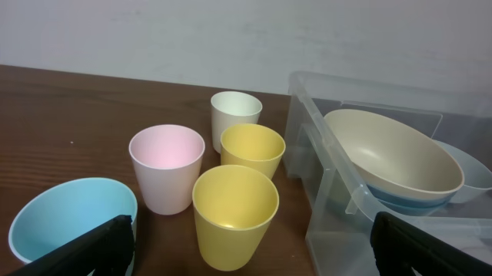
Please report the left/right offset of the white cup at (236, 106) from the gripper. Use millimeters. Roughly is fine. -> Around 18 mm left.
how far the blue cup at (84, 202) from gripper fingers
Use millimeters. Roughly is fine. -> About 179 mm from the blue cup at (84, 202).
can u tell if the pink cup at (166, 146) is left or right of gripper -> left
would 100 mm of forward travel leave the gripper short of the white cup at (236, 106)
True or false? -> true
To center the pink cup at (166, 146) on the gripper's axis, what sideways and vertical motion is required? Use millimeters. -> You'd move 96 mm left and 66 mm down.
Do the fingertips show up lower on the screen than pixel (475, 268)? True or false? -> False.
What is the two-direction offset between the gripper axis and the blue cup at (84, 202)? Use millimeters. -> Go 137 mm left and 68 mm down.
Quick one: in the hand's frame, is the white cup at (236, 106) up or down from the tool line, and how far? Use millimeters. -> The gripper should go 55 mm down.
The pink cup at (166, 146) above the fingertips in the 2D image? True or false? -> True.
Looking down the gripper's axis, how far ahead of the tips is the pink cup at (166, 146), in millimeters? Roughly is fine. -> Roughly 189 mm ahead of the tips.
